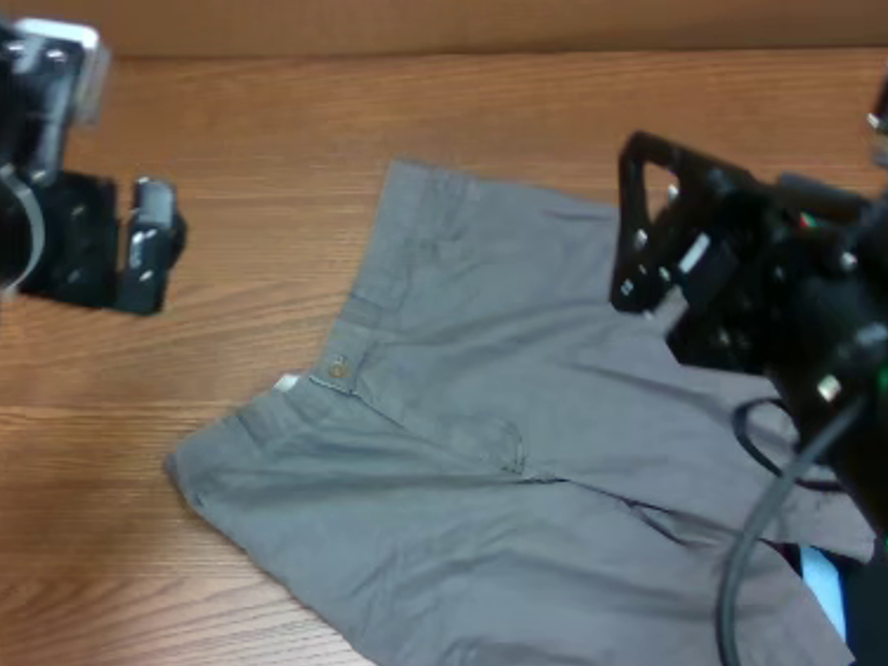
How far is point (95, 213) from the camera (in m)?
0.516
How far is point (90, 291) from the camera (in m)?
0.526
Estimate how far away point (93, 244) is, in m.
0.520
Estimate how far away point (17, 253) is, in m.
0.491
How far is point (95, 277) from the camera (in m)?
0.523
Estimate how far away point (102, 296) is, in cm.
52.7
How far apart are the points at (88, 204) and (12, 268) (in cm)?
5.0
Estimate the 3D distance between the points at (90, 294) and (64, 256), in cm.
2.2
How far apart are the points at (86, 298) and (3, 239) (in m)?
0.059
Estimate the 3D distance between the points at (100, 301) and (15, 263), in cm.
4.8
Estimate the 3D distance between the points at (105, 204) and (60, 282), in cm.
4.6
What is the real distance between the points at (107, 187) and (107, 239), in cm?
2.5
